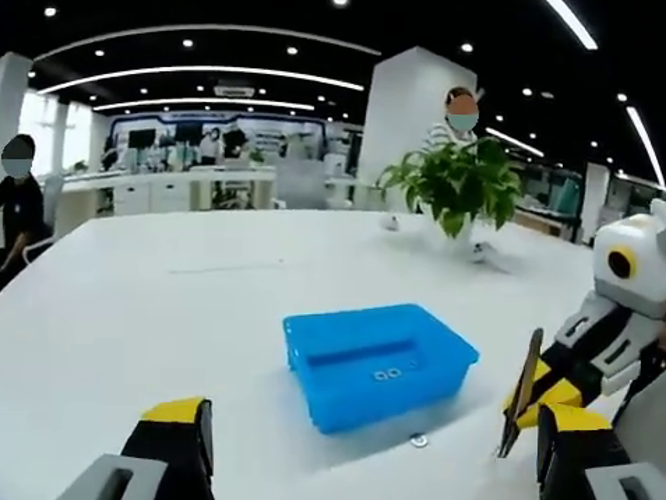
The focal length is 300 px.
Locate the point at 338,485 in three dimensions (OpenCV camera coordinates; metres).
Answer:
(-0.003, 0.171, 0.165)

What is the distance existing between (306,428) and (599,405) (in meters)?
0.34

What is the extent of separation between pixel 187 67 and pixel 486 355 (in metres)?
5.01

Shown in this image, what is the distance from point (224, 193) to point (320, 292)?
417.4cm

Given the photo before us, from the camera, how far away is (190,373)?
0.27 meters

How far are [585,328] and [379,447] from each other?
19.4cm

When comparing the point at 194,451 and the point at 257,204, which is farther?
the point at 257,204

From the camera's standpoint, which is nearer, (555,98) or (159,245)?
(159,245)

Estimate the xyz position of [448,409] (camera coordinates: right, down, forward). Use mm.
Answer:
(109, 157, 241)

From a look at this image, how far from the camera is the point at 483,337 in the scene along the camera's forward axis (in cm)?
37.1

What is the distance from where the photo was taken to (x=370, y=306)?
451 mm

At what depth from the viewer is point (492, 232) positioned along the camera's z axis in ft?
3.85

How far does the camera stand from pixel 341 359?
0.31m

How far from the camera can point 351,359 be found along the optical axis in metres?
0.31

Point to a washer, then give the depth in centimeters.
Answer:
(418, 440), 20.7 centimeters

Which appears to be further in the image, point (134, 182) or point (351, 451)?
point (134, 182)

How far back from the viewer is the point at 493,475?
0.16 meters

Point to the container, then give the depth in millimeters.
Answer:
(376,361), 313 millimeters

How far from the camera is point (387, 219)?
1005 mm
